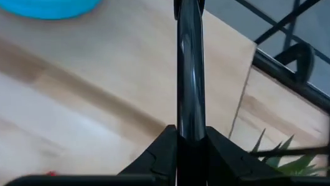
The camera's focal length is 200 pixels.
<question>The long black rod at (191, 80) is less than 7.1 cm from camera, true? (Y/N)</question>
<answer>N</answer>
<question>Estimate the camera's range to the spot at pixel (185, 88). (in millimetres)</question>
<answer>Its depth is about 98 mm.</answer>
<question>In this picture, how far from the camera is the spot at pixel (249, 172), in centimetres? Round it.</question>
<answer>That's 6 cm.</answer>
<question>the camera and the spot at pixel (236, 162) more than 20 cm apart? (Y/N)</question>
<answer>N</answer>
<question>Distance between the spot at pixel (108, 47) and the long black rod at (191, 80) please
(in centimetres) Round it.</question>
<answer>Roughly 18 cm in a straight line.</answer>
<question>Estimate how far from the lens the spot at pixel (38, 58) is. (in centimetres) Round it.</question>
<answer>The depth is 22 cm.</answer>
